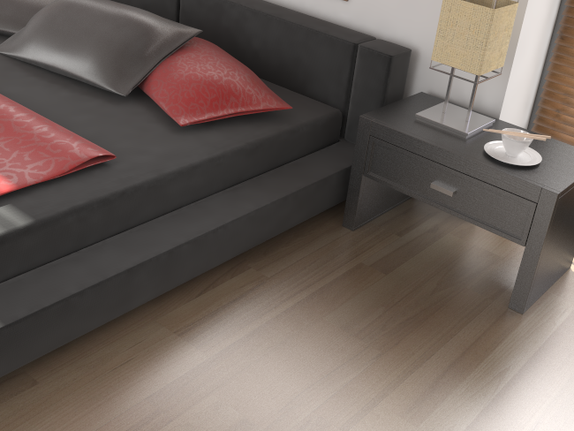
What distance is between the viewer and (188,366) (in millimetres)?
2048

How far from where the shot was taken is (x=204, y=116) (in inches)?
102

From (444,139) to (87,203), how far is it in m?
1.11

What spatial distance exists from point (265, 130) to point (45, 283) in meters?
0.98

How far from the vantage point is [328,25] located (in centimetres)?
293

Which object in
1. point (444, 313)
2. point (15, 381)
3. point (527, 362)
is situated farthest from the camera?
point (444, 313)

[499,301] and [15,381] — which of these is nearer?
[15,381]

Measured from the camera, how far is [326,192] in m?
2.69

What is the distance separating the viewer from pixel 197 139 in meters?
2.54

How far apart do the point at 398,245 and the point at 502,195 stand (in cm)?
48

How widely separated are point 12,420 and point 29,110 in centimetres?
106

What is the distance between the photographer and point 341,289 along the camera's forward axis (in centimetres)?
243

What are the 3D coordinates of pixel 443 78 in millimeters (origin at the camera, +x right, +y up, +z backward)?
(572, 501, -2821)

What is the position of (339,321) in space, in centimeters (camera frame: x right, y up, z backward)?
(15, -31, -228)

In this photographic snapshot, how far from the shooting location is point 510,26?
2.44m

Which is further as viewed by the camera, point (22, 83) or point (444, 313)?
point (22, 83)

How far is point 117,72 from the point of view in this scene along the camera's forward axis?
108 inches

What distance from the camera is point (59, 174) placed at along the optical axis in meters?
2.18

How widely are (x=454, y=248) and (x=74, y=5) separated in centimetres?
168

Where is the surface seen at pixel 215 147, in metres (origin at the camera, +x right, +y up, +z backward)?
(-0.23, 0.22, -2.50)

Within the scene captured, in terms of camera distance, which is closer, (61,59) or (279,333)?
(279,333)

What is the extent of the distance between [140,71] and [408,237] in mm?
1112

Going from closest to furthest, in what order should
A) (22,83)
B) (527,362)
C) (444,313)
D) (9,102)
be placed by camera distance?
(527,362) < (444,313) < (9,102) < (22,83)
